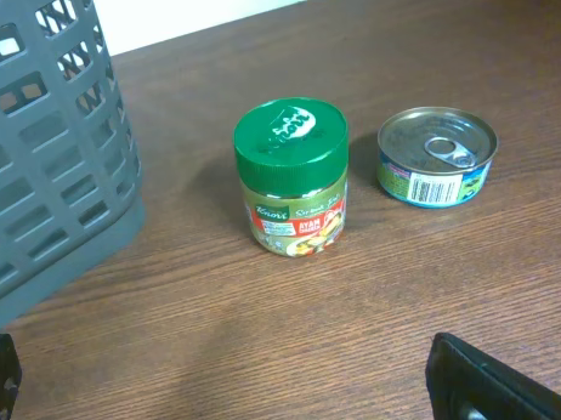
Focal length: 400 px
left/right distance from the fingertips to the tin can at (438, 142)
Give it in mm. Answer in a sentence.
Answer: The lateral move that lines the hand up with the tin can at (438, 142) is 147 millimeters to the right.
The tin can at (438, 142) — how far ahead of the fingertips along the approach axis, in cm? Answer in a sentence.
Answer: The remaining forward travel before the fingers are even with the tin can at (438, 142) is 19.6 centimeters.
